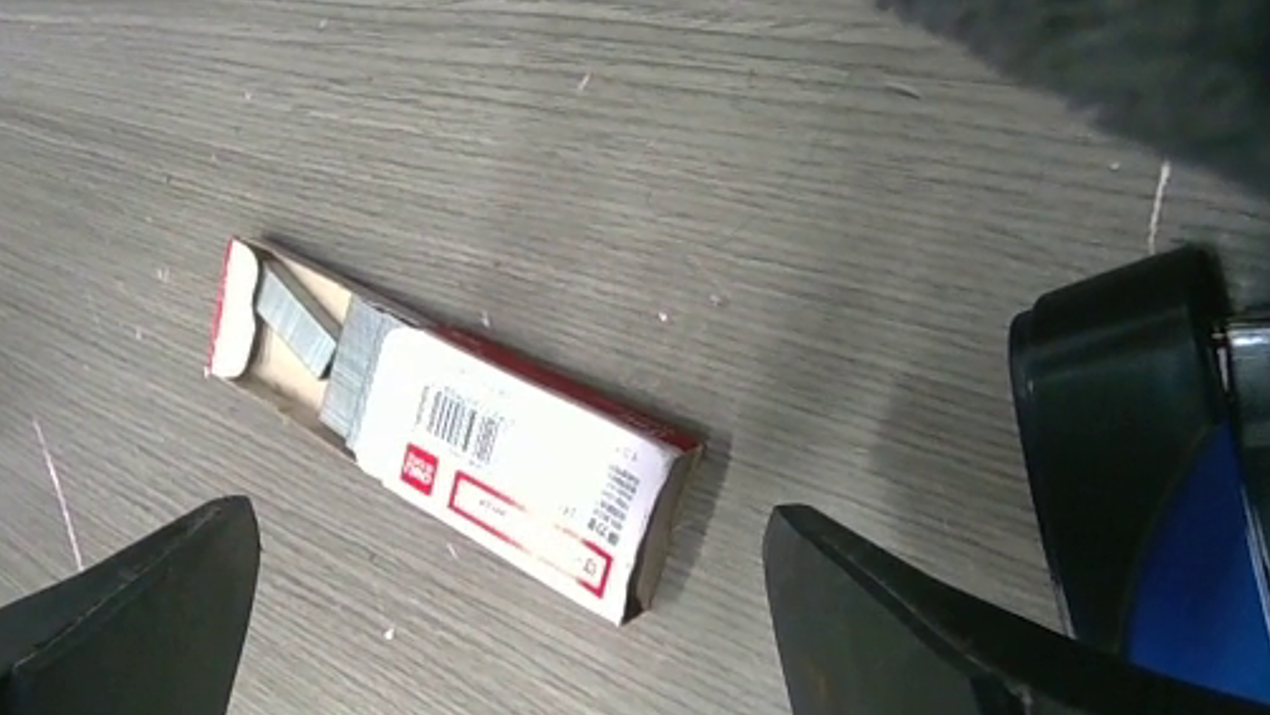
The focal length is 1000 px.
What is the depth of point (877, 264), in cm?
17.3
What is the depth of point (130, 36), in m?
0.293
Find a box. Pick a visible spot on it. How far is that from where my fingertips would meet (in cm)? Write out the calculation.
Where the fingertips would meet: pixel (507, 524), depth ≈ 14.9 cm
Box: pixel (554, 476), depth ≈ 20.4 cm
Forward = object depth - fingertip depth = 20.4 - 14.9 = 5.5 cm
Right of the fingertips ≈ 0.9 cm
Down from the fingertips ≈ -0.3 cm
Straight-line distance = √(forward² + right² + down²) = √(5.5² + 0.9² + (-0.3)²) = 5.6 cm
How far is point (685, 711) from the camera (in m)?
0.205
